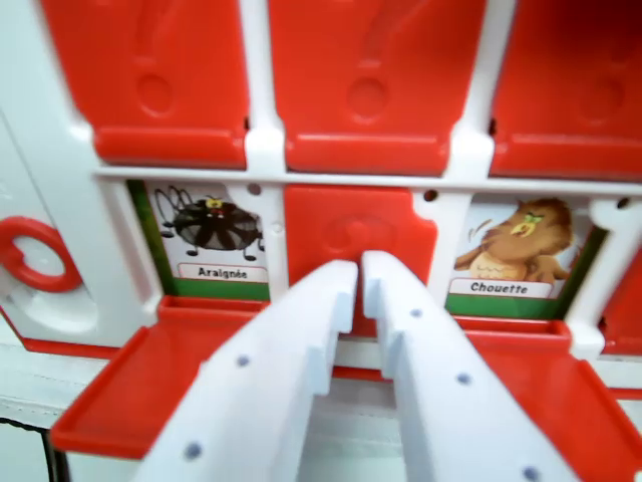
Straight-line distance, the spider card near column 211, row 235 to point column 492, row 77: 61 mm.
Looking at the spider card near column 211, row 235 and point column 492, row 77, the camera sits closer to point column 492, row 77.
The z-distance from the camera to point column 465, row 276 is 77 mm.
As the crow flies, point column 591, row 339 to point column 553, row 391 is 16 mm.
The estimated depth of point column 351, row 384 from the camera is 92 mm.
